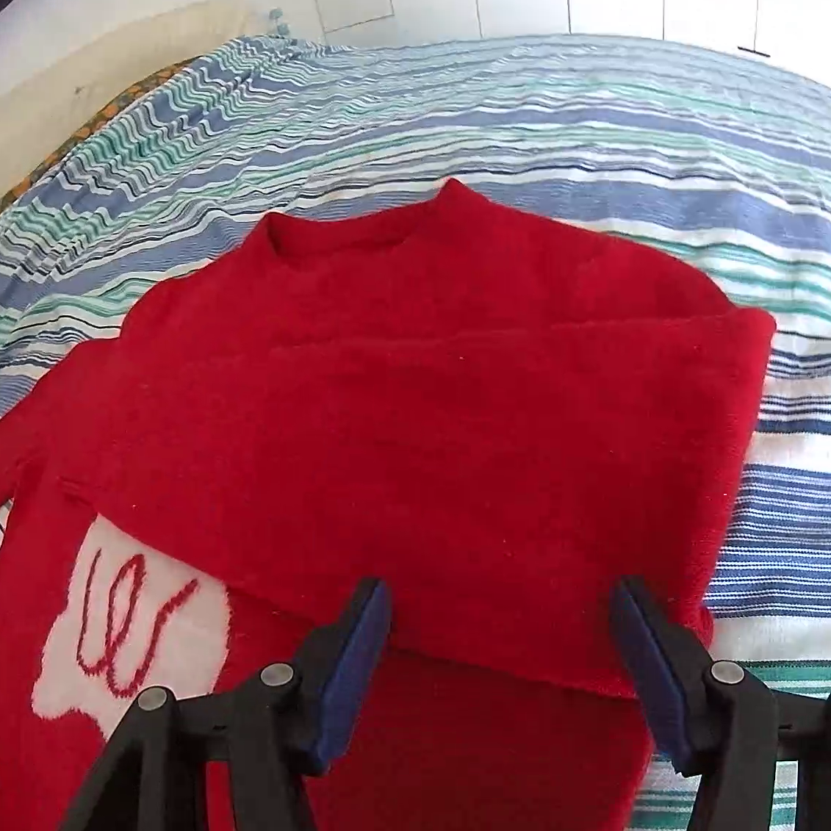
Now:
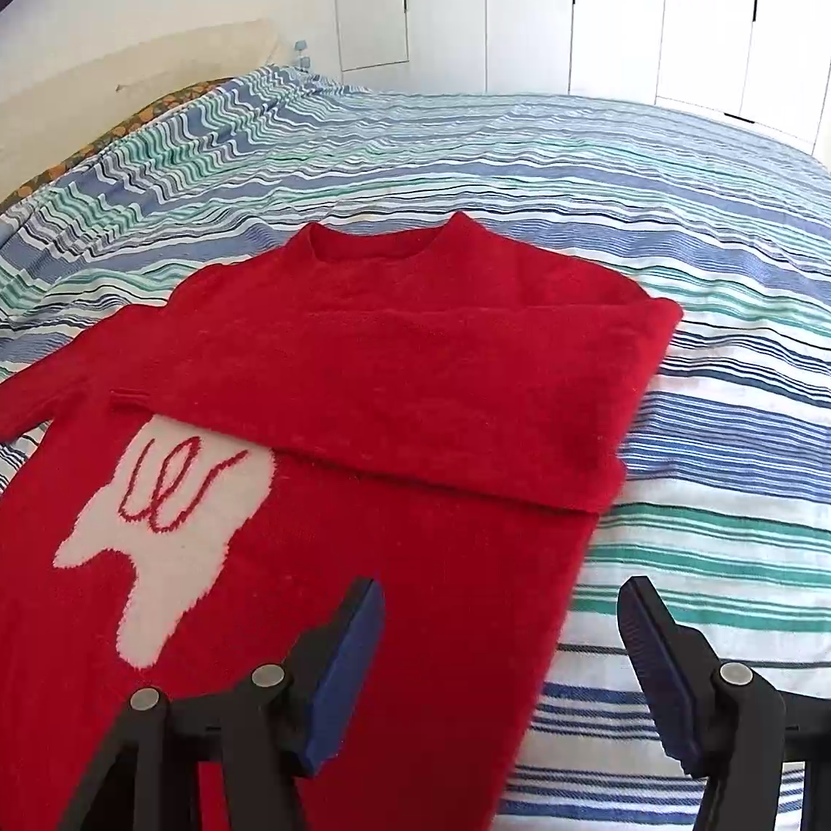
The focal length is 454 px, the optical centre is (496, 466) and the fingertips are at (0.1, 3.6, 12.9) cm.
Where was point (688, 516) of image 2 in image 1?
[789, 675]
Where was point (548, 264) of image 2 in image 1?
[577, 249]
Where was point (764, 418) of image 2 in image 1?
out of view
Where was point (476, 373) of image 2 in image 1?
[492, 455]
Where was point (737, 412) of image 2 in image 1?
out of view
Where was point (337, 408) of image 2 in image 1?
[300, 526]
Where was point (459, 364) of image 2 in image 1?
[466, 436]
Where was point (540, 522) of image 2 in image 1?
[594, 722]
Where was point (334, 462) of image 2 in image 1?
[298, 616]
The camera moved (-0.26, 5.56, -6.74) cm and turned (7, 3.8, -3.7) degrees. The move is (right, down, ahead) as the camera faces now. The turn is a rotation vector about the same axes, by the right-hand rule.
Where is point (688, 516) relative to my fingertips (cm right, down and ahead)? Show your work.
Match in image 1: (789, 675)
Lens distortion: too large to triangulate
Estimated depth ≈ 16.2 cm
Right of the camera ≈ 7.3 cm
Down from the camera ≈ 1.9 cm
From the fingertips = (right, down, depth) - fingertips = (7.3, 1.9, 16.2) - (0.1, 3.6, 12.9) = (7.2, -1.7, 3.3) cm
Between the fingers? no
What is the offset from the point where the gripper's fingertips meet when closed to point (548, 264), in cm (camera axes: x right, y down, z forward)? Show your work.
Match in image 1: (577, 249)
Lens distortion: noticeable, but triangulation still works here
Without the rotation = (577, 249) rotated by (-7, -3.8, 3.7) degrees = (554, 320)
Parallax in y = 320 - 264 = 56 px
Pixels from centre = 320 - 466 = -146 px
Depth = (focal length · move down - pixels from centre · move ahead) / parallax = (454 · 5.56 - (-146) · (-6.74)) / 56 = (2524.24 - 984.04) / 56 = 1540.2 / 56 = 27.5 cm
Right of the camera ≈ 3.4 cm
Down from the camera ≈ -13.2 cm
From the fingertips = (right, down, depth) - fingertips = (3.4, -13.2, 27.5) - (0.1, 3.6, 12.9) = (3.3, -16.8, 14.6) cm
Between the fingers? no
